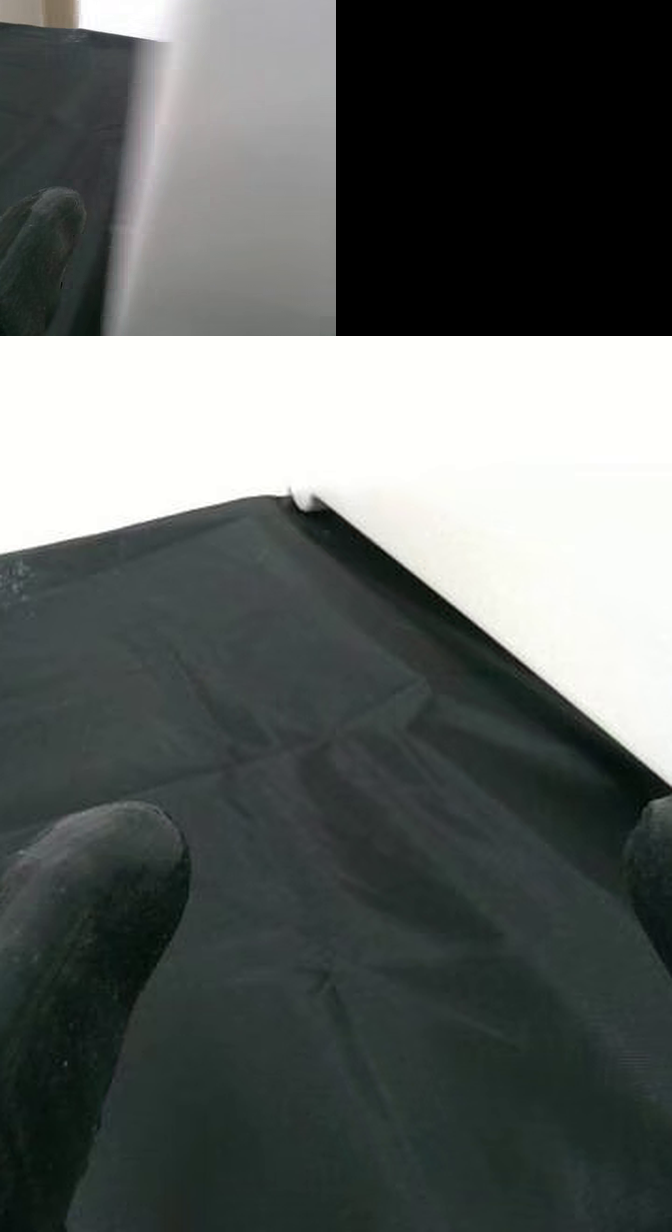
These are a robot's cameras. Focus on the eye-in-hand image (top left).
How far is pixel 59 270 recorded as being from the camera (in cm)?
8.0

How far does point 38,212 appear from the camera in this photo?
0.245 ft

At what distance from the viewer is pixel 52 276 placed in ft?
0.250

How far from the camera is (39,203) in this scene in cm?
7.8

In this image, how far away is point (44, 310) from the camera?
0.238 feet

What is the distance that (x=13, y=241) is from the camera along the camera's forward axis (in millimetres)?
66

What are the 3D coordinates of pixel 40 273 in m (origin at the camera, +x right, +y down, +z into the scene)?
(-0.026, 0.022, 0.071)

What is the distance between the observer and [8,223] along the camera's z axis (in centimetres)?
7.1

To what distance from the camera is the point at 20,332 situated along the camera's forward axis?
63mm

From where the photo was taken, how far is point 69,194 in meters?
0.086
